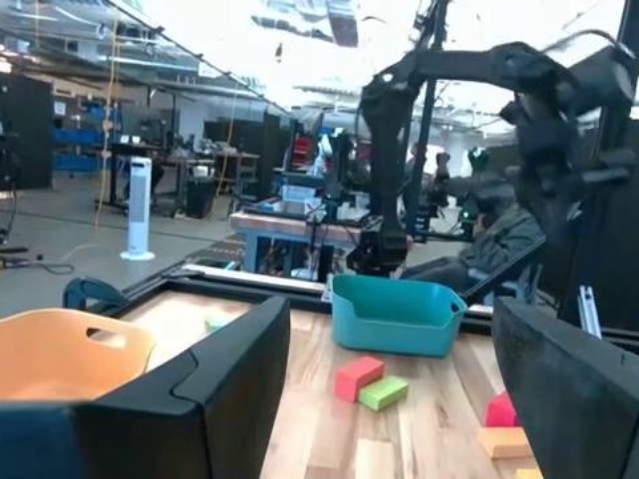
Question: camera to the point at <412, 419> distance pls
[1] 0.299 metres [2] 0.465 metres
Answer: 2

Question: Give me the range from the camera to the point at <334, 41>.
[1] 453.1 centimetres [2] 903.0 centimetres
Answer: 1

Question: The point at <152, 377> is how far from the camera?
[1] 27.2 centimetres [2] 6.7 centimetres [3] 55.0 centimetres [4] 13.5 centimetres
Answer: 2

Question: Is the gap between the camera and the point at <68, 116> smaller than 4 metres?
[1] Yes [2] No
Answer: 2

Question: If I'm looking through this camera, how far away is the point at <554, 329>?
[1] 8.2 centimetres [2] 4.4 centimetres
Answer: 1

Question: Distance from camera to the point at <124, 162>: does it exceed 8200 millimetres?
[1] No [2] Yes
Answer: 1

